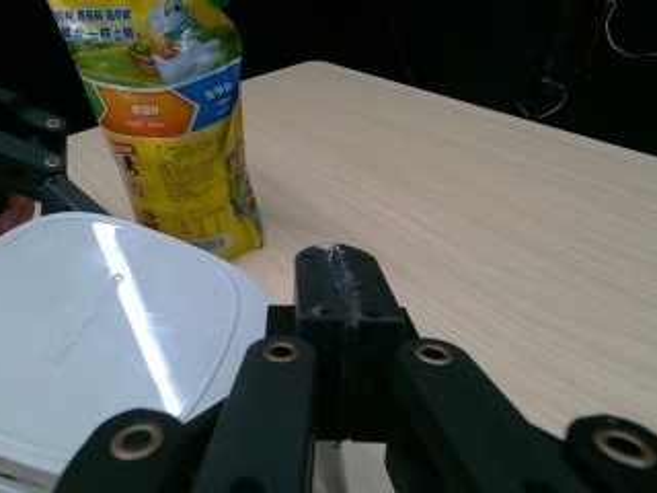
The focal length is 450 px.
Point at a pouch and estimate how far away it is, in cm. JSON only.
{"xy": [169, 114], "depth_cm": 26.1}
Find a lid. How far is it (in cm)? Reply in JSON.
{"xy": [68, 329], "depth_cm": 11.3}
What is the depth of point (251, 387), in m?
0.062
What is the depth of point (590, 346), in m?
0.248
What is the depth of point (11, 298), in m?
0.123
